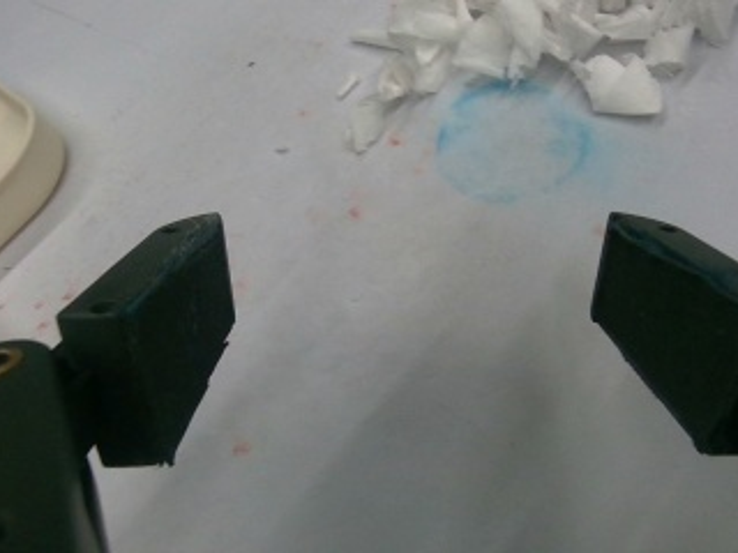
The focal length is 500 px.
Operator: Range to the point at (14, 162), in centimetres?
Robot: It's about 18.7 centimetres away.
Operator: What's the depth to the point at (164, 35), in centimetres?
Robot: Somewhere near 23.9 centimetres.
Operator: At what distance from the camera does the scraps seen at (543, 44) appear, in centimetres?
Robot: 16.4 centimetres.
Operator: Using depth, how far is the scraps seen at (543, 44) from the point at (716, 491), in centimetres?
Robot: Around 13.8 centimetres, point to point.
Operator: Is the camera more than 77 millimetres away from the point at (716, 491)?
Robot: Yes
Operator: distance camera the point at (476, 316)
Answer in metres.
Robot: Roughly 0.129 metres from the viewpoint.
